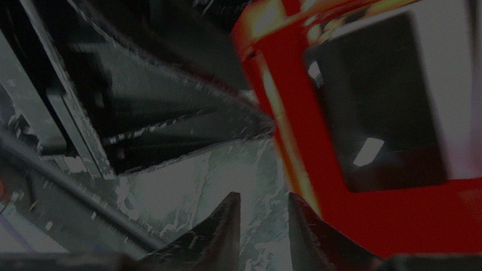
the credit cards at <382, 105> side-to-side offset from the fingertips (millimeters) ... right 62
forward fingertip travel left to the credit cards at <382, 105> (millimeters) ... 50
